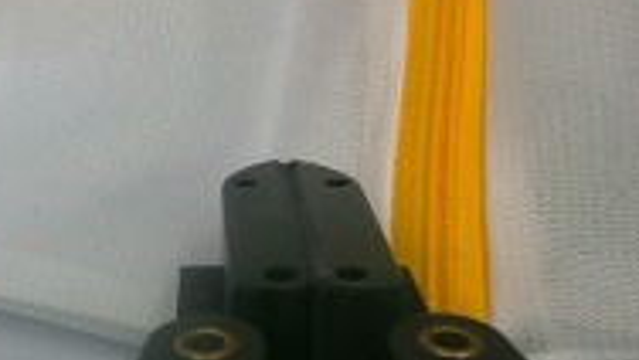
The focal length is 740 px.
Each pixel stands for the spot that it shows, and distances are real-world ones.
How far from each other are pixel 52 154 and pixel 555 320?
7.2 centimetres

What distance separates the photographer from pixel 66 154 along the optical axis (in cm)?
10.3

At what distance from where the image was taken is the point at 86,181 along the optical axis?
0.332ft

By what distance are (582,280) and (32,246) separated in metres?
0.07

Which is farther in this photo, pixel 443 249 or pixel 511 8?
pixel 511 8

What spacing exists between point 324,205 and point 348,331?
1.8cm

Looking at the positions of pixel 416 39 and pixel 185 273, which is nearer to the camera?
pixel 185 273

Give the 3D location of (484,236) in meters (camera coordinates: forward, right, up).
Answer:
(0.102, 0.022, -0.008)

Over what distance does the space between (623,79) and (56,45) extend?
3.46 inches

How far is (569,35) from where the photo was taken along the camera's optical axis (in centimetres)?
12.3

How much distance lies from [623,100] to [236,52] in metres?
0.06

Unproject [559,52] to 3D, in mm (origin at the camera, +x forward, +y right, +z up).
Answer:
(120, 36, 19)

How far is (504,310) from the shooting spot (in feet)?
0.32

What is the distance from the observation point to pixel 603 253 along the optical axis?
0.10 metres

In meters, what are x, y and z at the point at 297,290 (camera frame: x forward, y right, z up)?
(0.069, -0.002, -0.010)

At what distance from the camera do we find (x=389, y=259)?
0.08 m

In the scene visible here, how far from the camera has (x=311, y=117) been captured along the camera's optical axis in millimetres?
110

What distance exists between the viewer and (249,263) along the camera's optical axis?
0.07 meters

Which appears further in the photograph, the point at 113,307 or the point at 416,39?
the point at 416,39

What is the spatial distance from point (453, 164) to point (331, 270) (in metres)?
0.04

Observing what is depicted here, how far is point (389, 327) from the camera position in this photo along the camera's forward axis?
72 mm
